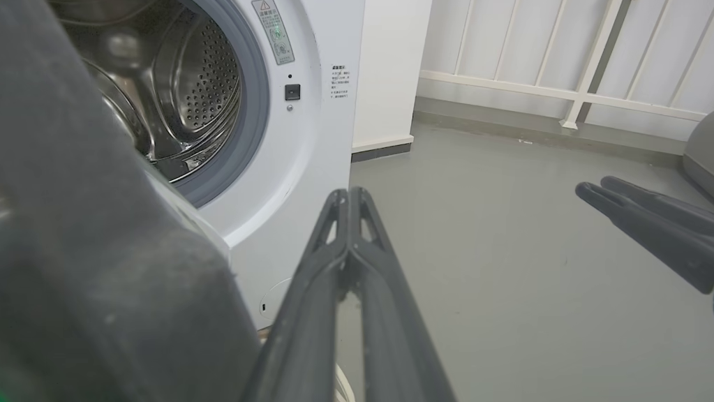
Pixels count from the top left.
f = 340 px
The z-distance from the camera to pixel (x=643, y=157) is 1.49 m.
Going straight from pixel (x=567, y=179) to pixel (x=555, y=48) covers 0.67 m.
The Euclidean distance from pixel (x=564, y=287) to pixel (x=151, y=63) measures 1.08 m.
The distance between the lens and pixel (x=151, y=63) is 0.68 m.
